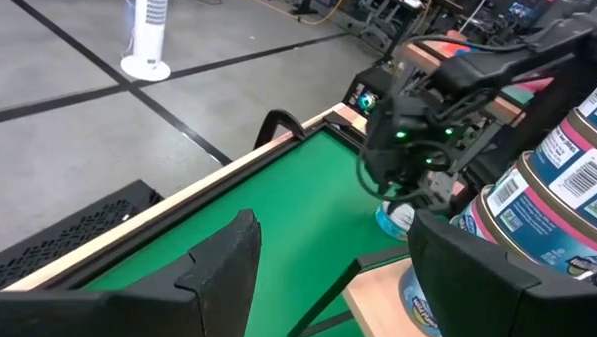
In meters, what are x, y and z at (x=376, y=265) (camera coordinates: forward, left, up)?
(0.303, -0.074, -0.092)

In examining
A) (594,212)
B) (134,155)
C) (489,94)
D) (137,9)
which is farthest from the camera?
(137,9)

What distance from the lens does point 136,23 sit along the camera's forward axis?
1.943 metres

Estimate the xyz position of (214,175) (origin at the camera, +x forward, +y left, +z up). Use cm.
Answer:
(52.8, 13.7, -1.1)

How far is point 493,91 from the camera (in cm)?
42.3

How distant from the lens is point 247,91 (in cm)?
243.9

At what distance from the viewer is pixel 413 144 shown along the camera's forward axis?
1.505ft

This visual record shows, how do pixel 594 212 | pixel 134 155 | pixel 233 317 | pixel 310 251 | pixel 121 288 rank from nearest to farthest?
pixel 233 317 < pixel 594 212 < pixel 121 288 < pixel 310 251 < pixel 134 155

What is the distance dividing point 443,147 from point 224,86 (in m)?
2.117

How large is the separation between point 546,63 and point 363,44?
4501 mm

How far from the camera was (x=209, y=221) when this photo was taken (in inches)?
18.62

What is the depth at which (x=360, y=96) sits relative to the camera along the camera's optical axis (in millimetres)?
2284

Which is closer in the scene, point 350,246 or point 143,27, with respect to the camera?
point 350,246

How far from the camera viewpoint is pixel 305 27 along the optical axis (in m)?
4.142

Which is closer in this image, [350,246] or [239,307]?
[239,307]

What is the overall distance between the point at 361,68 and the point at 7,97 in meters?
3.189

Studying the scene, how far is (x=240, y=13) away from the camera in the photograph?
3608 millimetres

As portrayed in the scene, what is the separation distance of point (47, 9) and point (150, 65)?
2.830 feet

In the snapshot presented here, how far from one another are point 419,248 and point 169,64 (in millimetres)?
2534

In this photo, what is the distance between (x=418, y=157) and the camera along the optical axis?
1.572 feet

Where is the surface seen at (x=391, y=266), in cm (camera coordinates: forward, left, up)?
(33.3, -9.7, -10.2)

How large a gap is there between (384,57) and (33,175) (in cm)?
372.7
